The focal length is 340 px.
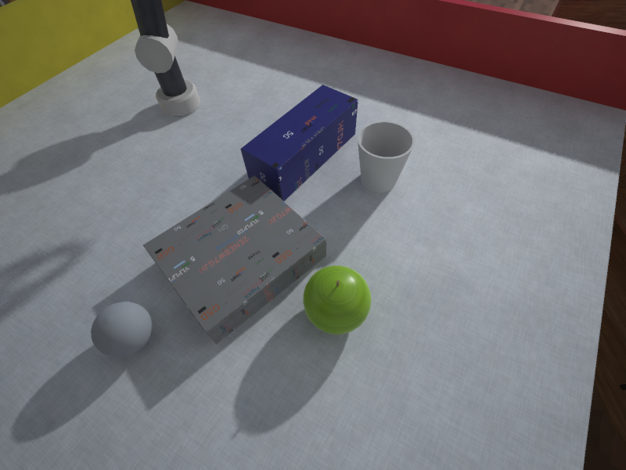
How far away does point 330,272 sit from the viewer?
0.369 meters

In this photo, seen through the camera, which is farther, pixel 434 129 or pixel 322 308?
pixel 434 129

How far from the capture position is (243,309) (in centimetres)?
38.9

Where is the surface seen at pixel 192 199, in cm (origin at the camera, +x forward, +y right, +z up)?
(52.7, -18.8, 5.6)

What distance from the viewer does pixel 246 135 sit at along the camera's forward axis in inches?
23.98

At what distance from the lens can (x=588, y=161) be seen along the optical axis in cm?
54.2

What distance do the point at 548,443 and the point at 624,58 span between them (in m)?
0.618

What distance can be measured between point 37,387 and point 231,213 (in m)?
0.292

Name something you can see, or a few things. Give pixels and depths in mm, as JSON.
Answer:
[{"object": "box", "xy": [236, 255], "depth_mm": 415}, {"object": "cup", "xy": [383, 145], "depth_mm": 517}, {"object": "ball", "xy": [121, 329], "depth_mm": 356}]

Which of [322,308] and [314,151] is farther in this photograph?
[314,151]

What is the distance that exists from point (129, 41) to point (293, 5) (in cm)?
41.0

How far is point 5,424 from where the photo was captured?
0.359 m

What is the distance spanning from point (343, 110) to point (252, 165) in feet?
0.554

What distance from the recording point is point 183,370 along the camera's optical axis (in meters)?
0.383

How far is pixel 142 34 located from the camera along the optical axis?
53.7cm

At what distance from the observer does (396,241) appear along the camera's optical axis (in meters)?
0.470

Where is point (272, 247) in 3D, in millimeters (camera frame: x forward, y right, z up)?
(420, -50, -15)

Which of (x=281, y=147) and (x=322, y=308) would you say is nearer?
(x=322, y=308)
